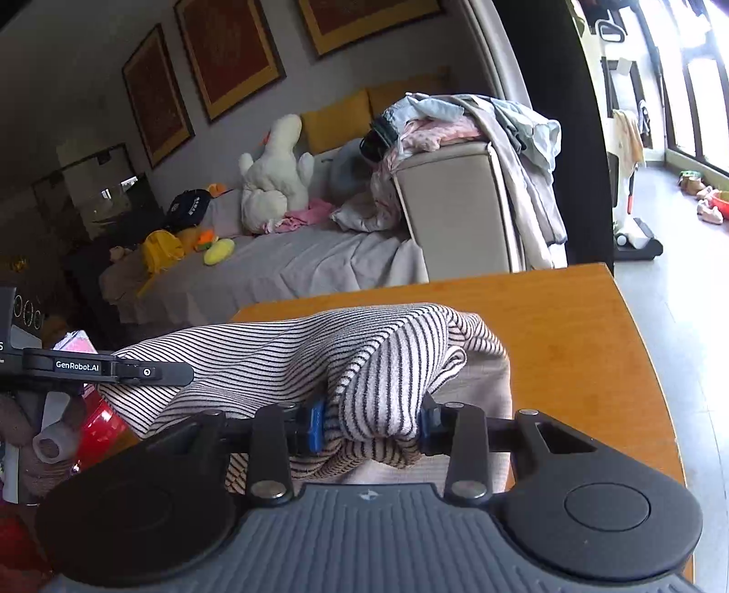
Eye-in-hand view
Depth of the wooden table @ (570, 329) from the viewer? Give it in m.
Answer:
~0.232 m.
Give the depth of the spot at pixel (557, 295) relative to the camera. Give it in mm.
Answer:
~269 mm.
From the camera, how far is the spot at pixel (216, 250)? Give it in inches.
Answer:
~45.9 in.
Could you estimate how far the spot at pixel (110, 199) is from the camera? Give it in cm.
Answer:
~201.5 cm.
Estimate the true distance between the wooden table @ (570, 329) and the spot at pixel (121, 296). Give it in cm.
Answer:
~214.9 cm.
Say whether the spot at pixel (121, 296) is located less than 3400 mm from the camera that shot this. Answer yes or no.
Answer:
Yes.
